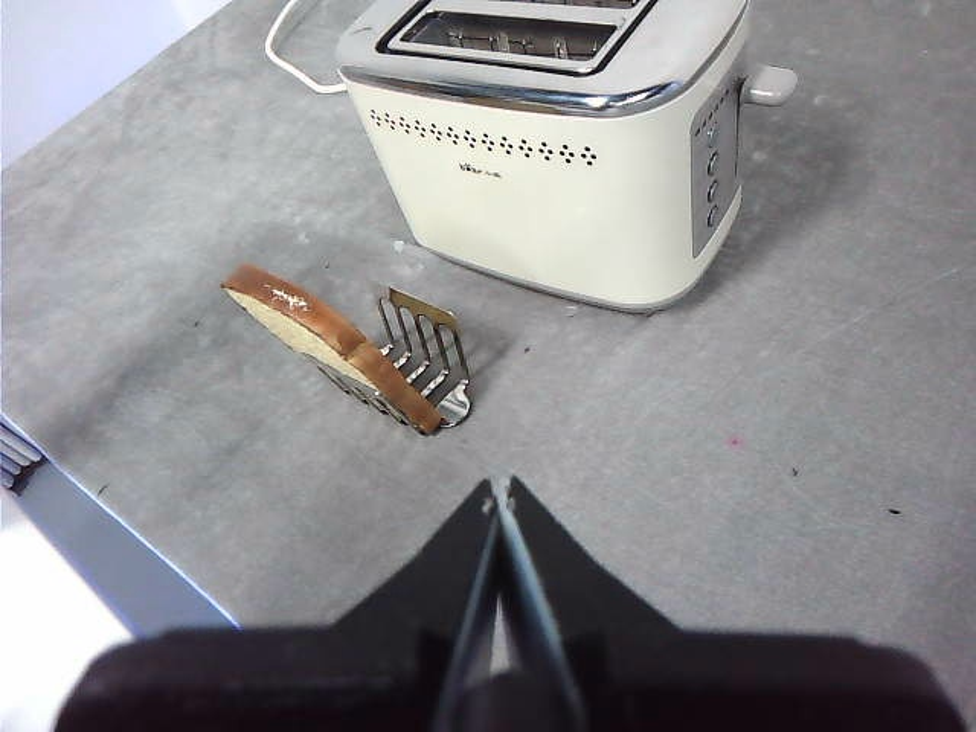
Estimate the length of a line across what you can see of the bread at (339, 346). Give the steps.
Actual size ≈ 15.6 cm
Edges: (231, 274), (438, 412)
Size in the image = √((438 - 231)² + (412 - 274)²) = 249 px
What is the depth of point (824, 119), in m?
0.56
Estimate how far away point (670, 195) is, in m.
0.40
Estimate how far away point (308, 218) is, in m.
0.65
